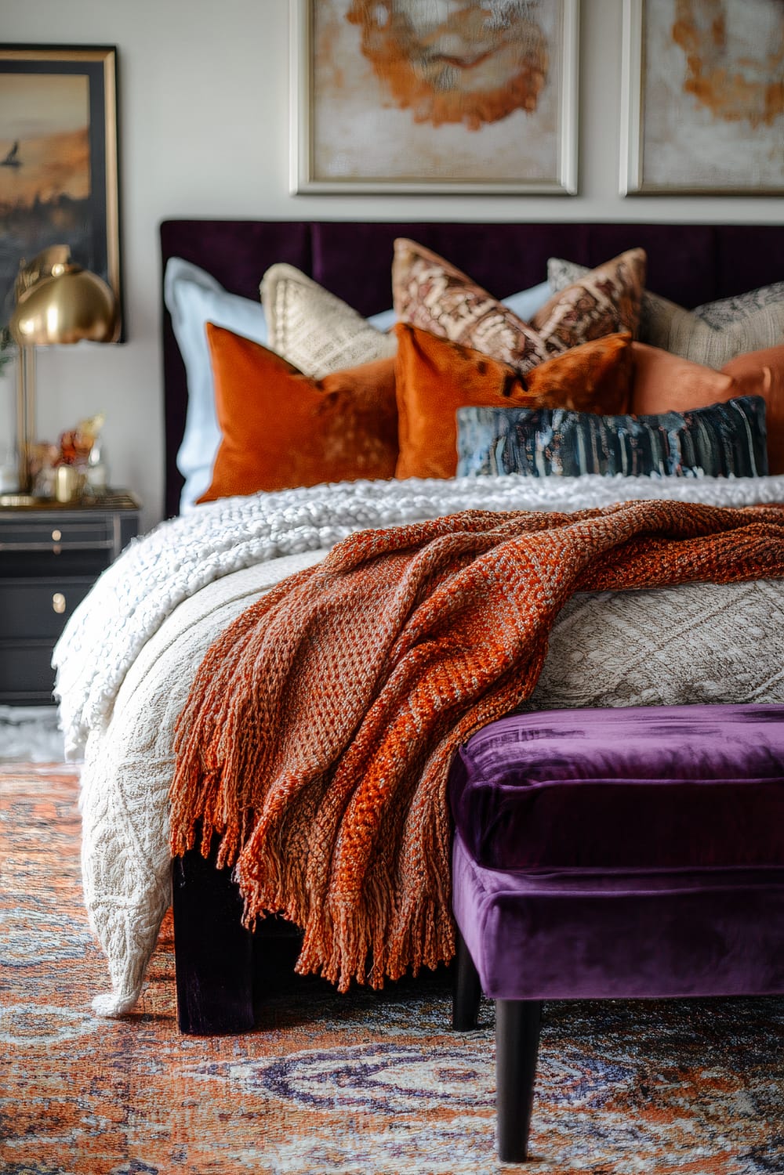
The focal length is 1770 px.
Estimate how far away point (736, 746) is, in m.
2.093
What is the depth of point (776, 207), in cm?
383.3
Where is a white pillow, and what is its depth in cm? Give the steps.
Location: (194, 352)
Edges: (185, 511), (206, 272)
Size in the image = sqrt((206 - 185)^2 + (511 - 272)^2) = 240 px
Physical size ≈ 48.5 cm
Depth = focal length * physical size / size in the image = 1770 * 48.5 / 240 = 357.7 cm
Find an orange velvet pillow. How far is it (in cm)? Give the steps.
Location: (494, 388)
Edges: (397, 406), (630, 366)
Size in the image = sqrt((630 - 397)^2 + (406 - 366)^2) = 236 px
Physical size ≈ 42.0 cm
Depth = focal length * physical size / size in the image = 1770 * 42.0 / 236 = 315.0 cm
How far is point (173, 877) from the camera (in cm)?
224.8
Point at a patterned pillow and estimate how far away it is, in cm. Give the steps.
Location: (615, 443)
Edges: (457, 443), (763, 441)
Size in the image = sqrt((763 - 457)^2 + (443 - 441)^2) = 306 px
Physical size ≈ 51.4 cm
Depth = focal length * physical size / size in the image = 1770 * 51.4 / 306 = 297.3 cm
